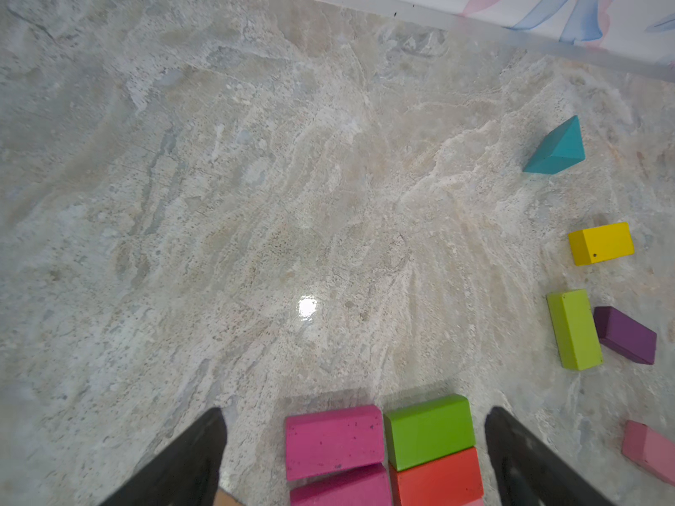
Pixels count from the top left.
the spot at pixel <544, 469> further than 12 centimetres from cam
No
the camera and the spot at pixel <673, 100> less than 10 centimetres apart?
No
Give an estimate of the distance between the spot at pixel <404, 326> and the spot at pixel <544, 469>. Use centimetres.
Roughly 14.5 centimetres.
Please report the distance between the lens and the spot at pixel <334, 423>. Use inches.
Estimated at 6.8 inches.
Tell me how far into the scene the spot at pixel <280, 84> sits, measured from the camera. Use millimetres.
Looks like 221 millimetres.
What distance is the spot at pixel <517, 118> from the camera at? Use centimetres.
Roughly 26.6 centimetres.
